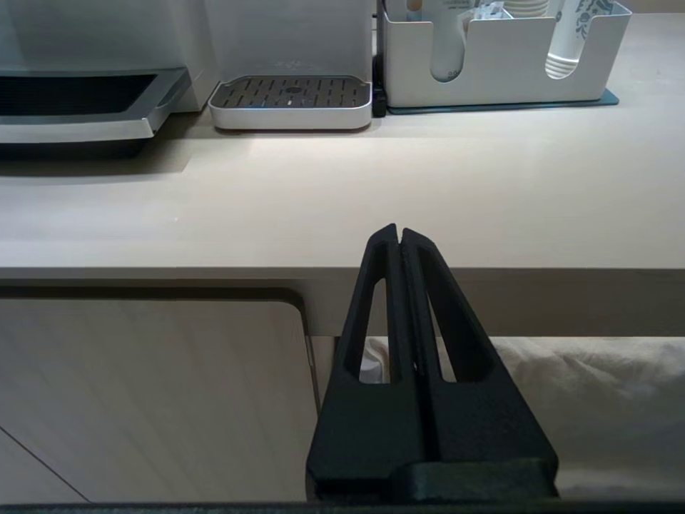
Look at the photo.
1. Which is farther from the spot the photo was taken from, pixel (467, 188) or pixel (284, 413)? Answer in a sentence.
It's pixel (284, 413).
2. Say whether pixel (51, 373) sits closer to the lens than pixel (604, 227) does. Return a boolean.
false
3. What depth would a depth sensor at the camera report for pixel (124, 28)? Round it. Tell me briefly.
Close to 52 cm.
4. Straight-line distance, pixel (51, 373) to pixel (231, 195)? Round it. Answer in a sentence.
It's about 27 cm.
5. Under 20 cm from the camera, pixel (231, 195)? Return a boolean.
false
6. Give the depth of pixel (663, 130) relative to the camera. Round it. Answer in a sentence.
The camera is 53 cm from pixel (663, 130).
